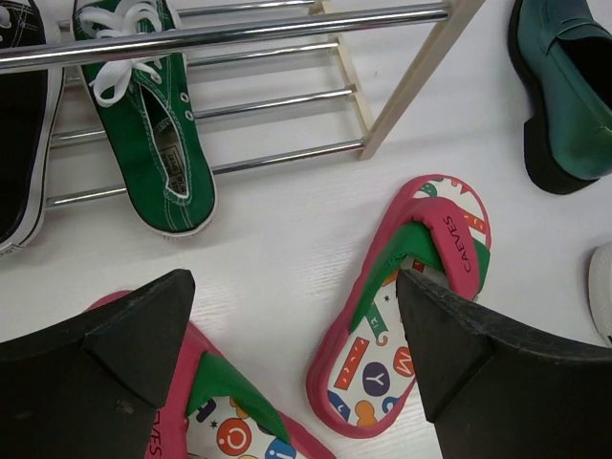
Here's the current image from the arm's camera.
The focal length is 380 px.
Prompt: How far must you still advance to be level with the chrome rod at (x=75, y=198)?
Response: 0.140 metres

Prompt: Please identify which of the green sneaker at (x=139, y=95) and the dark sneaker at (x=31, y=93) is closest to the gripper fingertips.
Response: the green sneaker

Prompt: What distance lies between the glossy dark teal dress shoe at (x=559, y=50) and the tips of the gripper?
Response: 0.410 metres

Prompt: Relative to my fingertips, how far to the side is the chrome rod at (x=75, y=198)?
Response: left: 0.191 metres

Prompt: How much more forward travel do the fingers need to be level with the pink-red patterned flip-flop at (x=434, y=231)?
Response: 0.100 metres

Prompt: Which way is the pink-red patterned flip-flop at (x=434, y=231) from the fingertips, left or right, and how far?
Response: right: 0.103 metres

